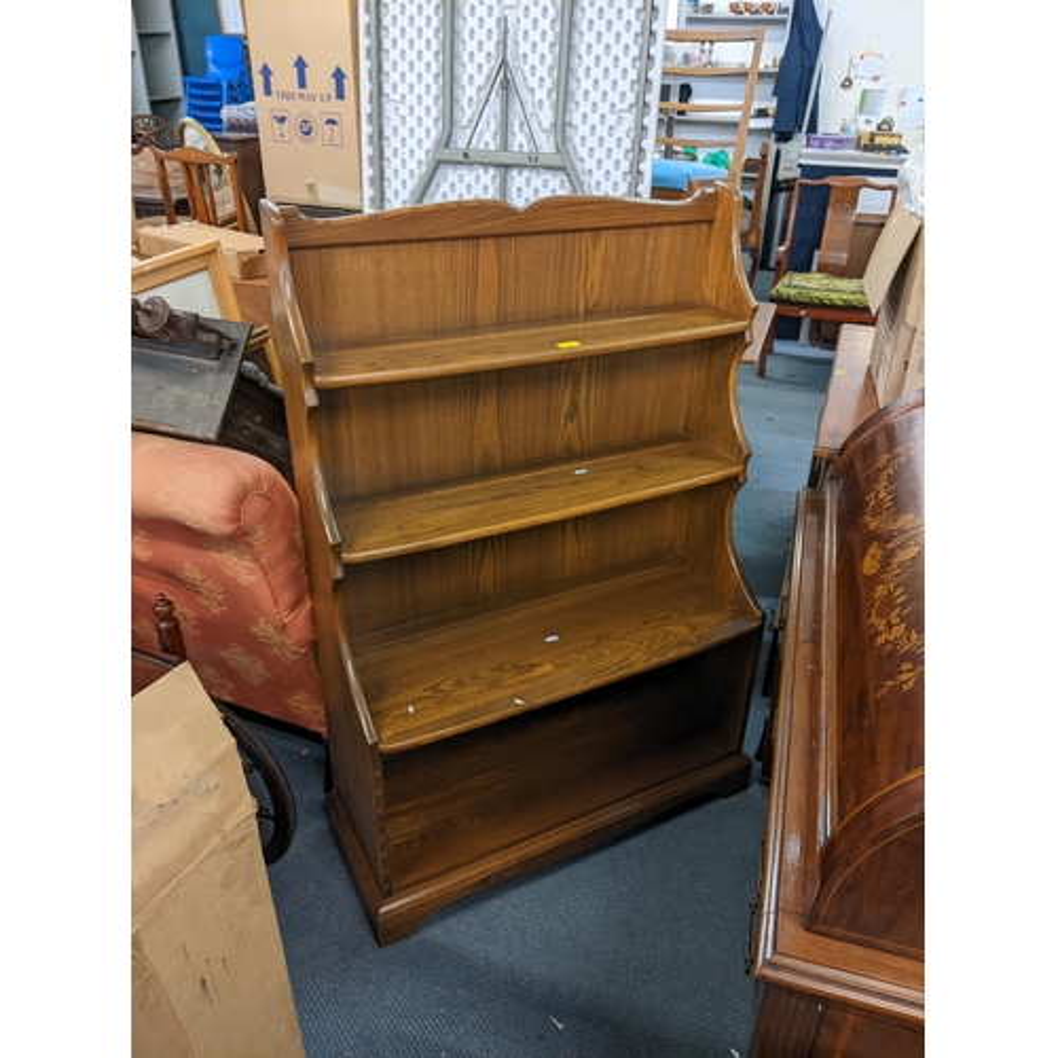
### Measure the width of the wooden cabinet seen at (517, 523) from the image. (in cm) Use a full sentence.
The wooden cabinet seen at (517, 523) measures 76 cm across.

### What's the overall length of the wooden cabinet seen at (517, 523)? (in cm) Use a full sentence.
Tip to tip, the wooden cabinet seen at (517, 523) measures about 123 cm.

### Length of the wooden chair seen at (828, 254)? (in cm) Use a full sentence.
At its longest, the wooden chair seen at (828, 254) measures roughly 86 cm.

### Which one is deeper in the image, the wooden chair seen at (828, 254) or the wooden cabinet seen at (517, 523)? Use a full sentence.
Between the wooden cabinet seen at (517, 523) and the wooden chair seen at (828, 254), the object deeper in the scene is the wooden chair.

